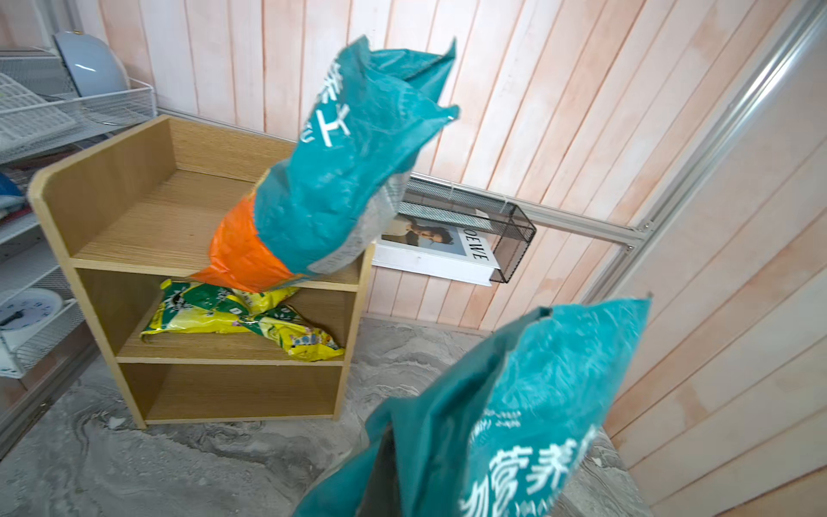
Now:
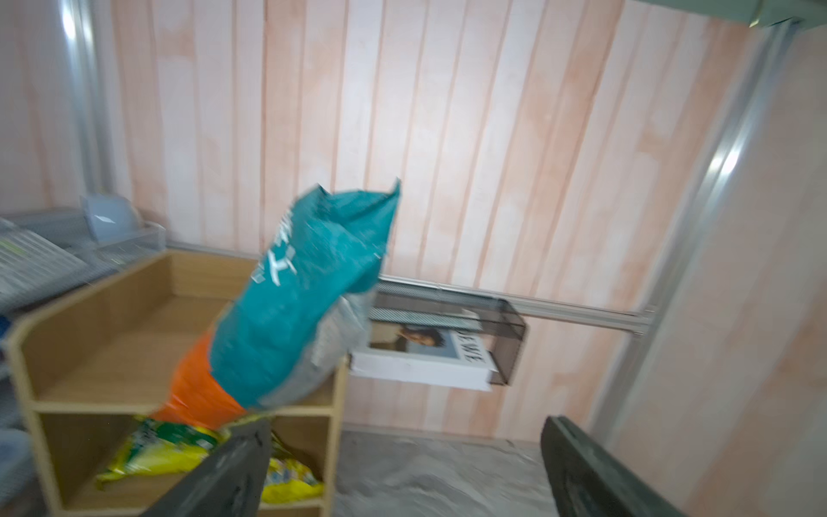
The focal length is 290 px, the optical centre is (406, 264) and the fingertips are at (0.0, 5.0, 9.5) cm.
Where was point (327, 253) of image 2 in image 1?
[392, 111]
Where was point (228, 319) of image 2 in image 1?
[269, 185]
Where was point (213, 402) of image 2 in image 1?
[260, 265]
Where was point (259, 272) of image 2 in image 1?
[305, 130]
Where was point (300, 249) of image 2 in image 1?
[356, 106]
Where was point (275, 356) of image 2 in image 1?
[331, 220]
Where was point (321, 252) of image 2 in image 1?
[384, 110]
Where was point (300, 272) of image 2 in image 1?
[355, 133]
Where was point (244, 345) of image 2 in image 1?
[298, 208]
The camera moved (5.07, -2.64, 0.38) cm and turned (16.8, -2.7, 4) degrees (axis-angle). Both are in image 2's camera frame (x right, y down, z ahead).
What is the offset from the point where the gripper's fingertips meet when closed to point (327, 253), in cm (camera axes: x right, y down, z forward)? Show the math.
Match in image 1: (392, 111)
Lens distortion: small
With the camera's turn undone = (392, 111) rotated by (-16.8, 2.7, -4) degrees = (400, 208)
Disparity in x = 400 − 327 = 73 px
Pixels from centre = 400 − 406 = -6 px
Depth = (focal length × move right − pixels from centre × move ahead) ÷ disparity = (290 × 5.07 − (-6) × 0.38) ÷ 73 = (1470.3 − (-2.28)) ÷ 73 = 1472.58 ÷ 73 = 20.2 cm
Right of the camera = (x − centre x) × depth ÷ focal length = (327 − 406) × 20.2 ÷ 290 = -5.5 cm
Down from the camera = (y − centre y) × depth ÷ focal length = (253 − 264) × 20.2 ÷ 290 = -0.8 cm
From the fingertips = (right, down, depth) − fingertips = (-5.5, -0.8, 20.2) − (0.0, 5.0, 9.5) = (-5.5, -5.8, 10.7) cm
Between the fingers? no
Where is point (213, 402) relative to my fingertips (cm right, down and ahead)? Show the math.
Match in image 1: (260, 265)
Lens distortion: small
With the camera's turn undone = (260, 265) rotated by (-16.8, 2.7, -4) degrees = (273, 362)
Disparity in x = 273 − 213 = 60 px
Pixels from centre = 273 − 406 = -133 px
Depth = (focal length × move right − pixels from centre × move ahead) ÷ disparity = (290 × 5.07 − (-133) × 0.38) ÷ 60 = (1470.3 − (-50.54)) ÷ 60 = 1520.84 ÷ 60 = 25.3 cm
Right of the camera ≈ -16.8 cm
Down from the camera ≈ 11.3 cm
From the fingertips = (right, down, depth) − fingertips = (-16.8, 11.3, 25.3) − (0.0, 5.0, 9.5) = (-16.8, 6.3, 15.8) cm
Between the fingers? no
